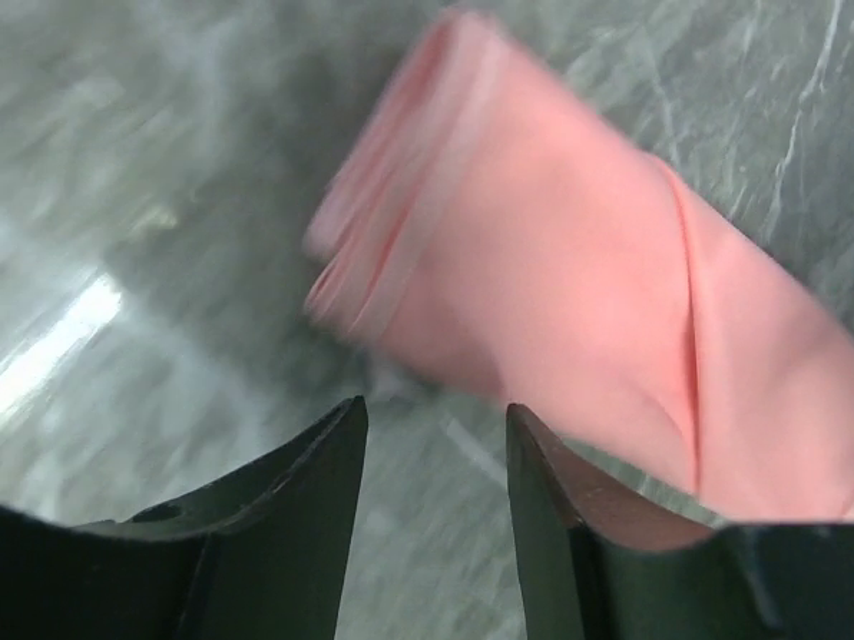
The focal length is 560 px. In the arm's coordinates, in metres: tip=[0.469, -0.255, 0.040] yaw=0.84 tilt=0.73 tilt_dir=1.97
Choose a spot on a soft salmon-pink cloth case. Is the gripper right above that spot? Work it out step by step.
Soft salmon-pink cloth case: pixel (513, 251)
Where the gripper would land: (411, 388)
Gap right in the image ≈ 0.027 m
Gap up in the image ≈ 0.042 m
Image right, in the arm's axes = (cos(yaw), sin(yaw)) = (cos(0.84), sin(0.84)) = (0.667, 0.745)
Image up, in the arm's axes = (-sin(yaw), cos(yaw)) = (-0.745, 0.667)
Move = gap right × image right + gap up × image up = 0.027 × (0.667, 0.745) + 0.042 × (-0.745, 0.667) = (-0.013, 0.048) m
New position = tip + move = (0.469, -0.255) + (-0.013, 0.048) = (0.456, -0.207) m
Distance to move = √((-0.013)² + 0.048²) = 0.050 m
Lined up (within 0.02 m)? 0.050 ≥ 0.02, so no
